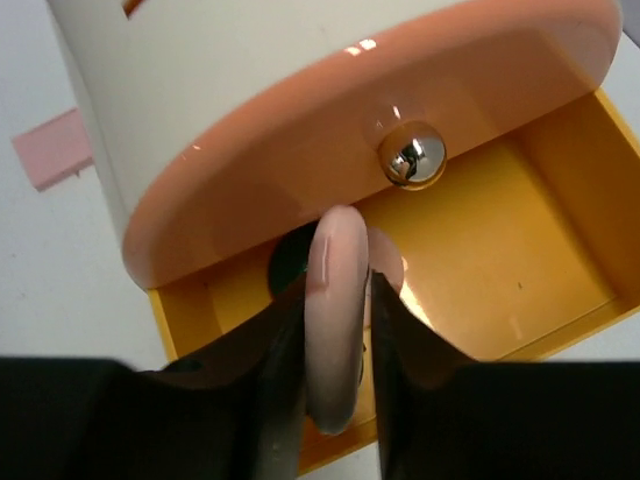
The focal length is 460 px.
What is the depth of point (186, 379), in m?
0.064
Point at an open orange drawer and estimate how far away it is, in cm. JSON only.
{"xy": [548, 214], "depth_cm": 26.6}
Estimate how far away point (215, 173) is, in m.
0.127
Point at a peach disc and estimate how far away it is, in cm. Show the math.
Pixel: (336, 284)
Edges: (326, 432), (342, 206)
Size in pixels = √((342 - 326)² + (432 - 206)²) = 227 px
Real size ≈ 5.7 cm
Depth = focal length × real size / size in pixels = 460 × 5.7 / 227 = 11.6 cm
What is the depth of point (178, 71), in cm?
12.5
